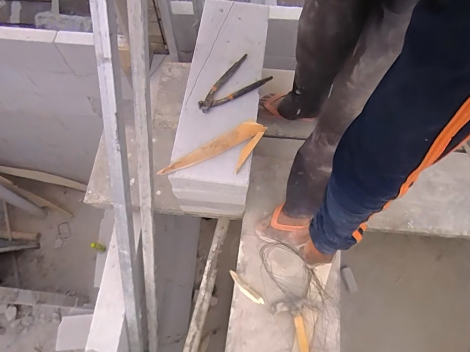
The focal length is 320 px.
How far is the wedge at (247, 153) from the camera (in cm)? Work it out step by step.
Edges: (263, 131), (234, 173)
Actual span ≈ 12.6 cm
Apparent span = √((263 − 234)² + (173 − 131)²) = 51 px
Depth = focal length × actual span ÷ apparent span = 320 × 12.6 ÷ 51 = 79.1 cm
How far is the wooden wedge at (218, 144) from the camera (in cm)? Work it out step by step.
Edges: (162, 174), (256, 122)
Actual span ≈ 26.9 cm
Apparent span = √((256 − 162)² + (174 − 122)²) = 107 px
Depth = focal length × actual span ÷ apparent span = 320 × 26.9 ÷ 107 = 80.4 cm
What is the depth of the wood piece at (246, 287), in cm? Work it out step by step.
Edges: (229, 271), (264, 304)
Actual span ≈ 13.5 cm
Apparent span = √((264 − 229)² + (304 − 271)²) = 48 px
Depth = focal length × actual span ÷ apparent span = 320 × 13.5 ÷ 48 = 90.0 cm
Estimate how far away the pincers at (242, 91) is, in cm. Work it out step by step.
Edges: (198, 107), (272, 77)
Actual span ≈ 21.5 cm
Apparent span = √((272 − 198)² + (107 − 77)²) = 80 px
Depth = focal length × actual span ÷ apparent span = 320 × 21.5 ÷ 80 = 86.0 cm
